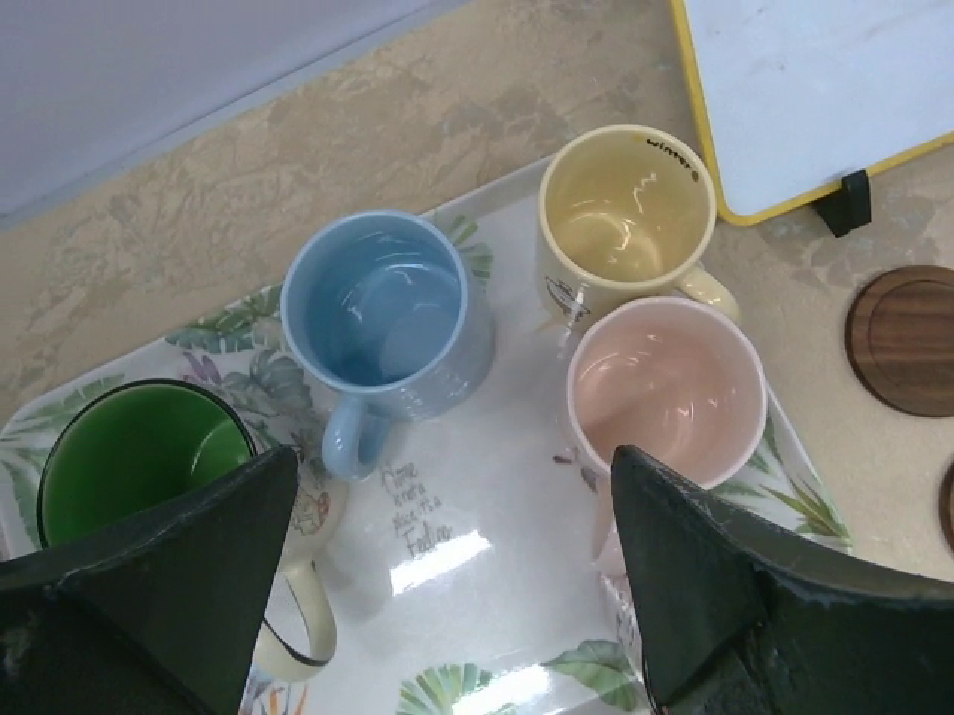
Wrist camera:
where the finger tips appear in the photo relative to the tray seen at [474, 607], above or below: above
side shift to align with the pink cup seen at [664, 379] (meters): right: 0.113
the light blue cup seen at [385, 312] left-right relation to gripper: left
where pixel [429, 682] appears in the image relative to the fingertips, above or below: below
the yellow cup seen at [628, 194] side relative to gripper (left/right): right
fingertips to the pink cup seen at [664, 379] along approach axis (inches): 5.4
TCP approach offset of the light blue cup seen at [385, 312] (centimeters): 18.2
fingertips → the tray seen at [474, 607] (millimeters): 215
